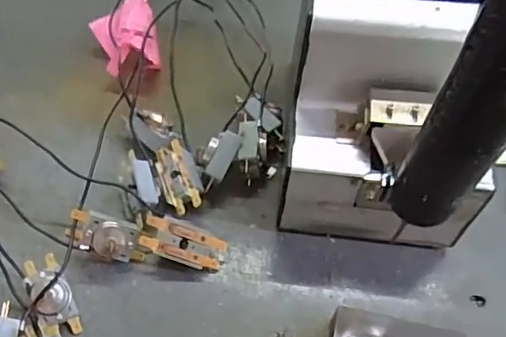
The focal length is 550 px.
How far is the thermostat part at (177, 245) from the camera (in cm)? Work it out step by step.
Endpoints: (142, 229), (225, 257)
Actual span: about 6.4 cm
Span in the image = sqrt((225 - 142)^2 + (257 - 229)^2) = 88 px
Distance from the camera = focal length * actual span / span in the image = 550 * 6.4 / 88 = 40.0 cm
